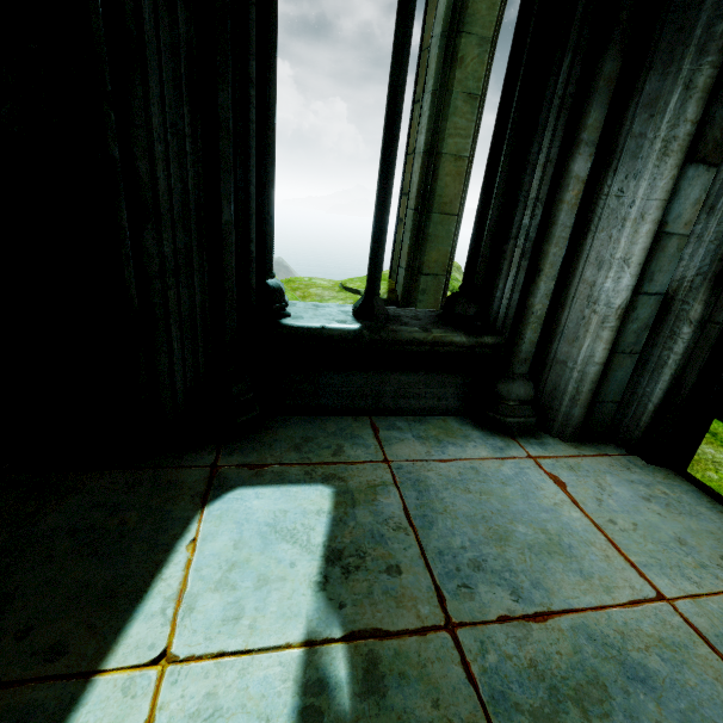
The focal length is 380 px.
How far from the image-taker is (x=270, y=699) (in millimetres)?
1265

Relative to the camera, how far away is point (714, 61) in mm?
2094

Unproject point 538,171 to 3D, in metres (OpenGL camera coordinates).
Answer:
(1.21, 1.30, -2.64)

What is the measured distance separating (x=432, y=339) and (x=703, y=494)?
211cm

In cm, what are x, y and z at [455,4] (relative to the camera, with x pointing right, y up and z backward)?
(133, 507, -550)

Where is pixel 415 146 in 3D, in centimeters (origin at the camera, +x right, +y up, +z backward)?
(94, 375, -671)

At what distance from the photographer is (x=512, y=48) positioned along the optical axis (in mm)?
2576

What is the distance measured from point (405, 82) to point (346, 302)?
16.0ft

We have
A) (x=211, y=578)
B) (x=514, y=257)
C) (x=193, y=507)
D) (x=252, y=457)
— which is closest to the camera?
(x=211, y=578)

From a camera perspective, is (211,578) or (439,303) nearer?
(211,578)

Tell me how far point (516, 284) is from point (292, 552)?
238 centimetres

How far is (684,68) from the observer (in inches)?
85.0

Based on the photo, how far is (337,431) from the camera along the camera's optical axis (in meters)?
2.82

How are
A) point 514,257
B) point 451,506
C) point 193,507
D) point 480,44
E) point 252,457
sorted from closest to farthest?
point 193,507
point 451,506
point 252,457
point 514,257
point 480,44

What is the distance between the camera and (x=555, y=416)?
3037 mm

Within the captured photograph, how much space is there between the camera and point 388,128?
8.44ft

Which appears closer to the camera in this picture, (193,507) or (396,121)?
(193,507)

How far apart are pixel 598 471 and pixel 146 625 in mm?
2810

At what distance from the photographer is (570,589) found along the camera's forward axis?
1.78 meters

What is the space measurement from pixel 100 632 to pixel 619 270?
3355mm

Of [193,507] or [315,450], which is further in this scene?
[315,450]

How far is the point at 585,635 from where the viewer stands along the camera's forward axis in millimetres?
1585

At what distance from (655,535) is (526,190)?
233 centimetres
